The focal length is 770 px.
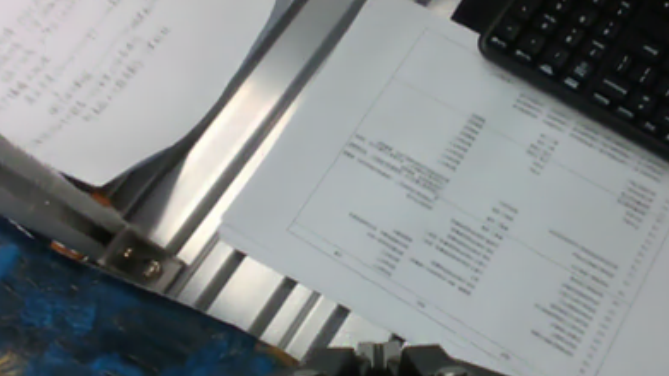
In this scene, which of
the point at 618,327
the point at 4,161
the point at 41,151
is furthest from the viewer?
the point at 41,151

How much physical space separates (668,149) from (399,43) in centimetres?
19.9

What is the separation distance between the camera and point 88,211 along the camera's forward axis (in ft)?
1.482

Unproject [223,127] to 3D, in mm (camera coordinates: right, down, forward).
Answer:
(-78, -43, 551)

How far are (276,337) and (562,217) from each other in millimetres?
200

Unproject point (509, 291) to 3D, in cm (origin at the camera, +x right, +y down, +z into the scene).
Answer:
(11.1, 6.6, 48.9)

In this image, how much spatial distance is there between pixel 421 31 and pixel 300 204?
0.510ft

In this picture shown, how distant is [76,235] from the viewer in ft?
1.495

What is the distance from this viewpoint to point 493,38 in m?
0.524

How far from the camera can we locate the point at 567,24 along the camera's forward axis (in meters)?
0.522

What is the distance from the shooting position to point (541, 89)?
53.0 centimetres

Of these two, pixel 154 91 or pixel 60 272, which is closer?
pixel 60 272

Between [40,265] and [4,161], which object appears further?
[40,265]

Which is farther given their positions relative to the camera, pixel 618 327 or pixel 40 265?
pixel 40 265

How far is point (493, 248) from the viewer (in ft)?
1.635

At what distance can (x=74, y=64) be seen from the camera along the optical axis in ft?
1.901

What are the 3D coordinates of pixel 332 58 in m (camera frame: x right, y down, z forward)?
(-0.001, -0.094, 0.558)

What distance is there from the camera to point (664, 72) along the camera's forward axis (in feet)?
1.649

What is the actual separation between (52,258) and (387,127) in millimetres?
240

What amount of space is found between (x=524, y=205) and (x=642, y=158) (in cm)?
8.7

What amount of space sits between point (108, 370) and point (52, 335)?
0.149ft

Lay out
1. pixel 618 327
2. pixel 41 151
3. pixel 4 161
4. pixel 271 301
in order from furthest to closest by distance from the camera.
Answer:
pixel 41 151, pixel 271 301, pixel 618 327, pixel 4 161

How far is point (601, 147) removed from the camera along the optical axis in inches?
20.11
